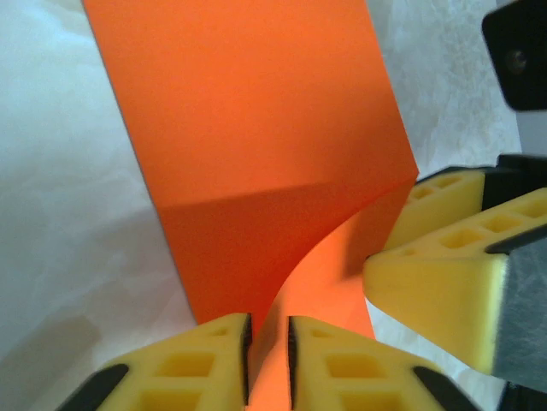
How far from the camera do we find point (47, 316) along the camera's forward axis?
90 millimetres

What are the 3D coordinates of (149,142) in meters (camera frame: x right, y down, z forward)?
(-0.039, -0.021, 0.110)

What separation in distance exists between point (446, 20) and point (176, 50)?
0.306 m

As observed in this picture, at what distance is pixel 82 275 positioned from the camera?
96 mm

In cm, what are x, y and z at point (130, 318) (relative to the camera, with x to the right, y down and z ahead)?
(-4.3, 3.4, 10.4)

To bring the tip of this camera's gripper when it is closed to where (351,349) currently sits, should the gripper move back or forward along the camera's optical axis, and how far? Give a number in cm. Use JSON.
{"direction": "back", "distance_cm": 2.3}

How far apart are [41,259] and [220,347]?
0.057m

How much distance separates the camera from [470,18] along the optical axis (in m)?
0.359

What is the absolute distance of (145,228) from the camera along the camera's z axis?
0.360 feet

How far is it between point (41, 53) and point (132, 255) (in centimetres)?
6.3

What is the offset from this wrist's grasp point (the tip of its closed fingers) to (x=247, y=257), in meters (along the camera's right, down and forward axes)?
(-0.008, -0.017, 0.024)

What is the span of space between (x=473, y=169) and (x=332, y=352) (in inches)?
4.67

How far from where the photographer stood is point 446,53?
30.4 cm

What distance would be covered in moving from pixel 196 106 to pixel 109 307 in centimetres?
6.9

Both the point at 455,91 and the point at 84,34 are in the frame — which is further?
the point at 455,91

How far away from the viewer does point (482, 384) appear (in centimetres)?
30.6

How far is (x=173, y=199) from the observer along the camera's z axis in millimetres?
113

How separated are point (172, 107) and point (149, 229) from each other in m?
0.041

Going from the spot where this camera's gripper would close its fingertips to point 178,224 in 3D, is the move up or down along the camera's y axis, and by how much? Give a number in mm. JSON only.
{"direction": "up", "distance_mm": 29}

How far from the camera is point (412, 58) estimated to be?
25.4cm

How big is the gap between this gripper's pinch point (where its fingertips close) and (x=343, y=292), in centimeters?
3.9

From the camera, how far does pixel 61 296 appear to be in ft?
0.303

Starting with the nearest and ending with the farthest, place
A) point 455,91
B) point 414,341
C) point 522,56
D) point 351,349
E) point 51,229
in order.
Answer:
point 351,349, point 51,229, point 522,56, point 414,341, point 455,91

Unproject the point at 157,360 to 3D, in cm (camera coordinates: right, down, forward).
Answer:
(-2.2, 3.0, 6.6)

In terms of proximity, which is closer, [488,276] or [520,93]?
[488,276]

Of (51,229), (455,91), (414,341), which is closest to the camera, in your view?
(51,229)

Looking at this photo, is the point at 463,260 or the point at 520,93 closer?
the point at 463,260
